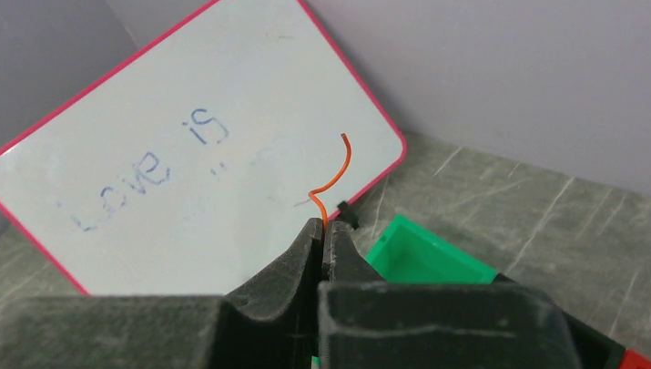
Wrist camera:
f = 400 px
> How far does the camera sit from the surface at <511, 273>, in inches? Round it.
approx. 18 in
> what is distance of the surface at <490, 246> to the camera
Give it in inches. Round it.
approx. 19 in
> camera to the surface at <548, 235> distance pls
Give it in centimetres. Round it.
approx. 47 cm
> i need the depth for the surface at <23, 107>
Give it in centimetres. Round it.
approx. 65 cm
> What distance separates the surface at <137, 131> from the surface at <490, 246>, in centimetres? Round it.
approx. 44 cm
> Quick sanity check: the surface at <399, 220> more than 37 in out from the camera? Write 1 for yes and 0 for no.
0
